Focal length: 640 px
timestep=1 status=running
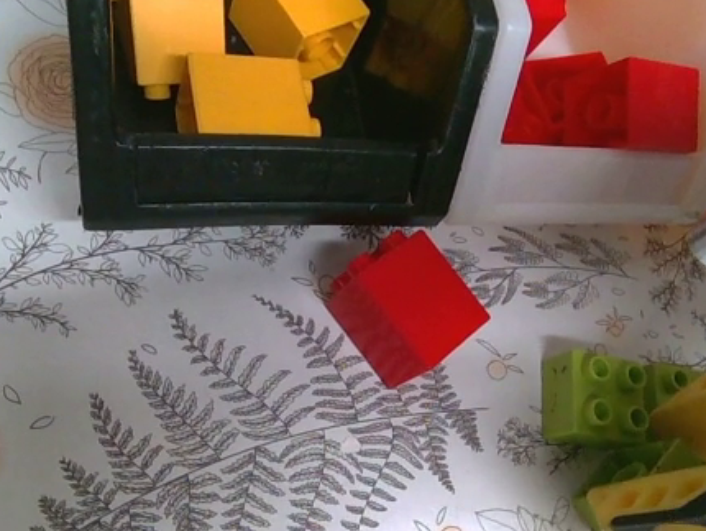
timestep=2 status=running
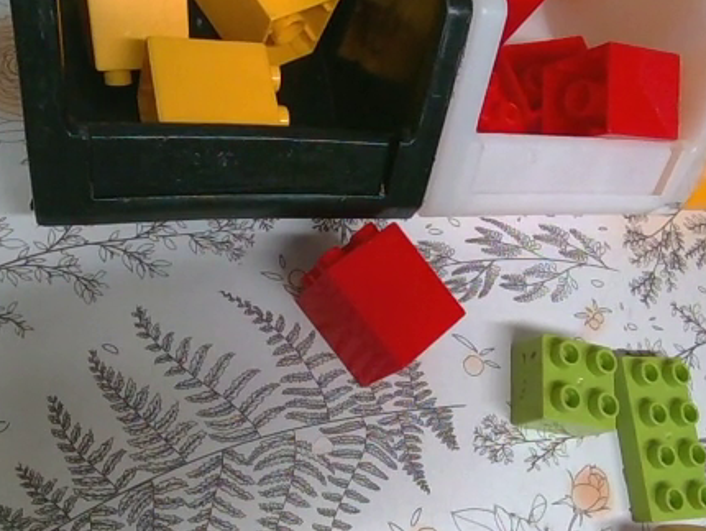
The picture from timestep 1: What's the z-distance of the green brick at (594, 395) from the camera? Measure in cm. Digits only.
23.2
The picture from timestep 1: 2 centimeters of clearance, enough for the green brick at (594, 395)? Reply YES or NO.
NO.
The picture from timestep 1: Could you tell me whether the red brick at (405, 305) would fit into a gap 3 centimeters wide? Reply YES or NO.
NO.
